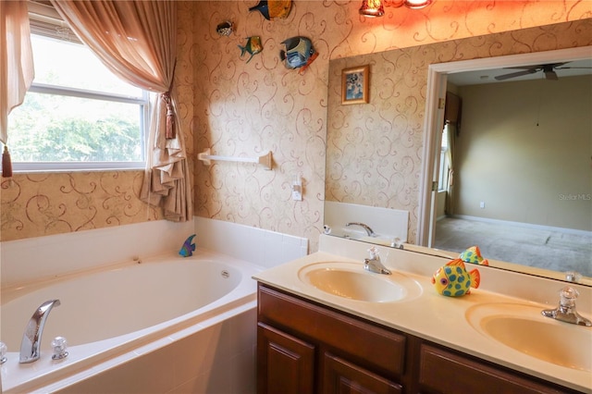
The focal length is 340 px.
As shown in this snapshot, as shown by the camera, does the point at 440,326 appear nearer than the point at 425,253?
Yes

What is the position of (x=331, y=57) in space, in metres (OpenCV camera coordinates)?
(0.19, -0.76, 1.86)

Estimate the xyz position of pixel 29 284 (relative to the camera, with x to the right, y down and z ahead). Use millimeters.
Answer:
(-1492, 489, 1903)

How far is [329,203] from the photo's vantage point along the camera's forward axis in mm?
1939

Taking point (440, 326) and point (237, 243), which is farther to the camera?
point (237, 243)

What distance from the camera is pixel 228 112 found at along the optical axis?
239cm

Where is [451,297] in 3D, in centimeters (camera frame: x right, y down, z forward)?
(59, 38, 128)

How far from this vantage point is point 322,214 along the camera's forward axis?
1990 mm

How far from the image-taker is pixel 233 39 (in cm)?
231

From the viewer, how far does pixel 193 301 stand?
2408 millimetres

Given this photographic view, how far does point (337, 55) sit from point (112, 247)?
6.13ft

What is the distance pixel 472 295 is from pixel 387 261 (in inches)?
16.2

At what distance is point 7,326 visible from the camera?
1.72 meters

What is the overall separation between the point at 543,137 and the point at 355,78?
2.88 feet

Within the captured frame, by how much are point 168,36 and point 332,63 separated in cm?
126

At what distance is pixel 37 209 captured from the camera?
192 centimetres

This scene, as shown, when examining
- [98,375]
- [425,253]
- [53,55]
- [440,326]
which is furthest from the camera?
[53,55]

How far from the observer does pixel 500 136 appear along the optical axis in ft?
4.56

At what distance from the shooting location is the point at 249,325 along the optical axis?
177 cm

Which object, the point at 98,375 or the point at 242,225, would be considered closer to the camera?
the point at 98,375

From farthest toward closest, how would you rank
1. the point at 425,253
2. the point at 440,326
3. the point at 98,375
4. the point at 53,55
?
1. the point at 53,55
2. the point at 425,253
3. the point at 98,375
4. the point at 440,326

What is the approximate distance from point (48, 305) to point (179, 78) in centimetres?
176

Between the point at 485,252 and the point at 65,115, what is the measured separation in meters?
2.39
